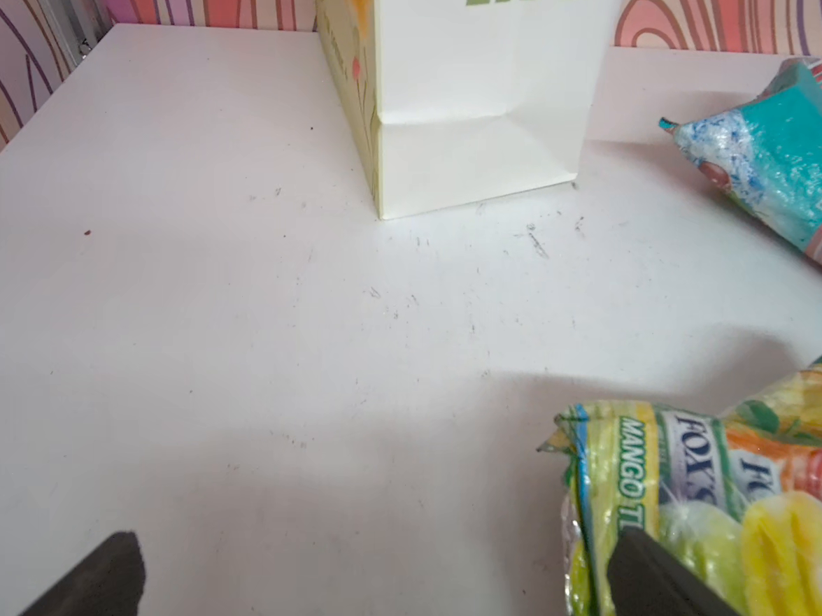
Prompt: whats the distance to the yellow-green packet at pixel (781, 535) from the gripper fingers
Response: 10.1 cm

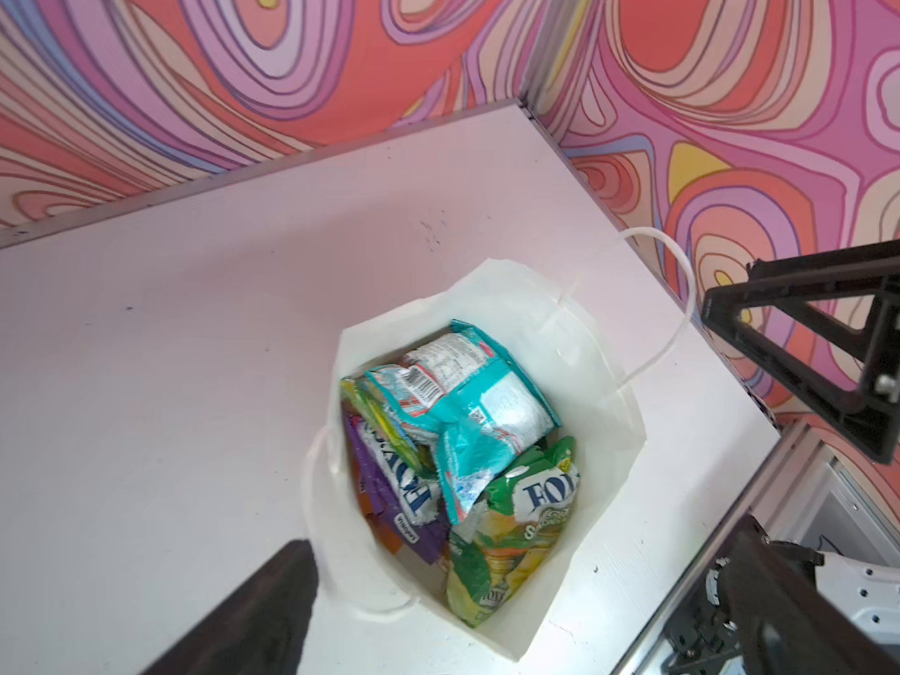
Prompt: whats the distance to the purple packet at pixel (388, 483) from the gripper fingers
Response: 25.8 cm

